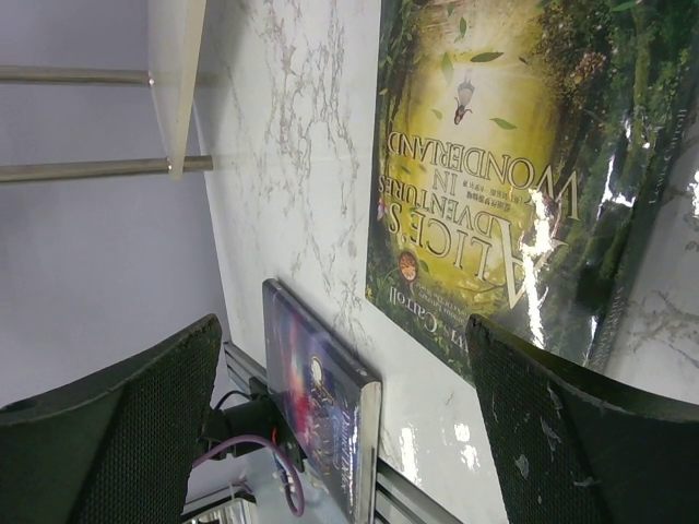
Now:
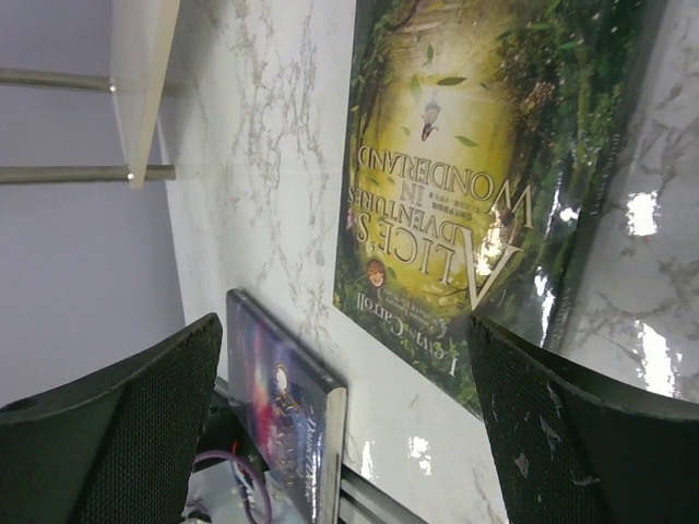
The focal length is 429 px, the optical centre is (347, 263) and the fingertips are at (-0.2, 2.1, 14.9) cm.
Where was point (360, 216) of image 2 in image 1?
[391, 206]
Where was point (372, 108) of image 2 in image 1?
[402, 91]
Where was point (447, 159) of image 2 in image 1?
[482, 144]
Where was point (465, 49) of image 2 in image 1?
[502, 20]
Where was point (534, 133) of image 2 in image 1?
[581, 112]
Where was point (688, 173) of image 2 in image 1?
out of view
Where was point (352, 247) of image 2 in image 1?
[383, 238]
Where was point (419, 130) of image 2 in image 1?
[452, 113]
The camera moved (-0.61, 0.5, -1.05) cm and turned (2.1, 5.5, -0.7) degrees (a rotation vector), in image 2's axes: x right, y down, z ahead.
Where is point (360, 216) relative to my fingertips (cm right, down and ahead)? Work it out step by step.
Same point in image 1: (391, 206)
Lens distortion: small
Without the rotation = (391, 206) rotated by (-2.1, -5.5, 0.7) degrees = (350, 222)
Disparity in x = 350 - 360 = -10 px
Pixels from centre = 350 - 347 = 3 px
Depth = (focal length * move right - pixels from centre * move ahead) / disparity = (429 * (-0.61) - 3 * (-1.05)) / (-10) = (-261.69 - (-3.15)) / (-10) = -258.54 / (-10) = 25.9 cm
Right of the camera = (x - centre x) * depth / focal length = (360 - 347) * 25.9 / 429 = 0.8 cm
Down from the camera = (y - centre y) * depth / focal length = (216 - 263) * 25.9 / 429 = -2.8 cm
Offset = (right, down, depth) - fingertips = (0.8, -2.8, 25.9) - (-0.2, 2.1, 14.9) = (1.0, -4.9, 11.0) cm
Would the fingertips close on that exact spot? no
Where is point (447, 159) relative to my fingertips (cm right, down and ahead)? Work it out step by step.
Same point in image 1: (482, 144)
Lens distortion: small
Without the rotation = (482, 144) rotated by (-2.1, -5.5, 0.7) degrees = (438, 165)
Disparity in x = 438 - 447 = -9 px, too small to triangulate
Depth by eye: about 19.1 cm
Right of the camera = (x - centre x) * depth / focal length = (447 - 347) * 19.1 / 429 = 4.5 cm
Down from the camera = (y - centre y) * depth / focal length = (159 - 263) * 19.1 / 429 = -4.6 cm
Offset = (right, down, depth) - fingertips = (4.5, -4.6, 19.1) - (-0.2, 2.1, 14.9) = (4.7, -6.7, 4.2) cm
Would the fingertips close on that exact spot? no
